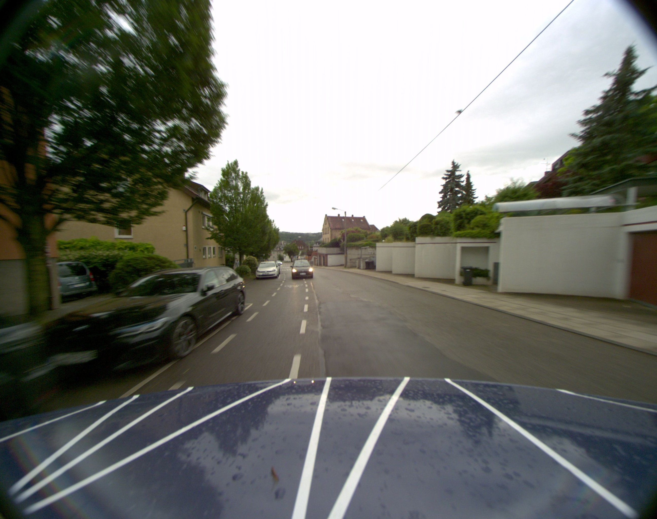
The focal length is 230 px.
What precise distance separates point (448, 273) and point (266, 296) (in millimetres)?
11554

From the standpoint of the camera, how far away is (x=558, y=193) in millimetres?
21422

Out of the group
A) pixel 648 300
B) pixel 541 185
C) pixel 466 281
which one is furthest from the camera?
pixel 541 185

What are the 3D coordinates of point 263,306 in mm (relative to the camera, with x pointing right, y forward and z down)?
(-2454, 8531, 1633)

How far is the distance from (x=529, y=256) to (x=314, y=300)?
8085 millimetres

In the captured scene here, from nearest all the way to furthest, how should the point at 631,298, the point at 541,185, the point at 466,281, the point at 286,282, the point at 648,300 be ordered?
the point at 648,300 < the point at 631,298 < the point at 466,281 < the point at 286,282 < the point at 541,185

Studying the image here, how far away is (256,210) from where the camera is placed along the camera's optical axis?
1765 cm

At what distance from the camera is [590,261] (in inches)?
300

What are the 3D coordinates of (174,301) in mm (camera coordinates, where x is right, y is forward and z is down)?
(-3021, 4486, 774)

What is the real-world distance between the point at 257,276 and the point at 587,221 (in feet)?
71.3

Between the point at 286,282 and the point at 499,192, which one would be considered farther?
the point at 286,282

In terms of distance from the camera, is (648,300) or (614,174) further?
(614,174)

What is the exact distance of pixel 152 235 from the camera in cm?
1734

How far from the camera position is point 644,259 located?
21.8ft

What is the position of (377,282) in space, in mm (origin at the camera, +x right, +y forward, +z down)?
(2757, 13469, 1189)

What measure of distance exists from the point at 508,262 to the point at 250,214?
19.4 meters

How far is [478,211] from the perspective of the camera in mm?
12597

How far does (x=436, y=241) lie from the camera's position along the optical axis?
49.9ft

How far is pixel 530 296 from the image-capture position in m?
8.34

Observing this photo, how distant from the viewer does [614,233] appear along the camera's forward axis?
733 cm

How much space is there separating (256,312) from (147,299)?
302cm

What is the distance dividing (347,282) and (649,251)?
35.4 feet

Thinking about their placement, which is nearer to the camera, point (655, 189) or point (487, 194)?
point (655, 189)
